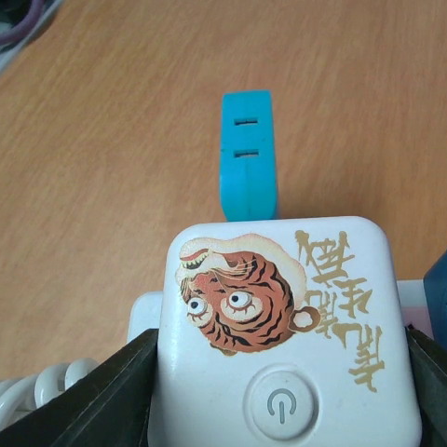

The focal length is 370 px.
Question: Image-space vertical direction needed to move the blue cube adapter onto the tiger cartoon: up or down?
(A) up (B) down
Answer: (B)

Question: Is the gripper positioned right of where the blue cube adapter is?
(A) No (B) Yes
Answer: (B)

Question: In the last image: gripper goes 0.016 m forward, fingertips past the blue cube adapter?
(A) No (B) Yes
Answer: (A)

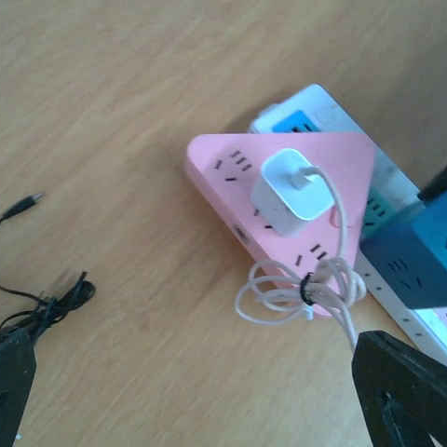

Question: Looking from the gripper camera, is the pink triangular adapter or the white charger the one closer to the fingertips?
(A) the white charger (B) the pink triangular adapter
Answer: (A)

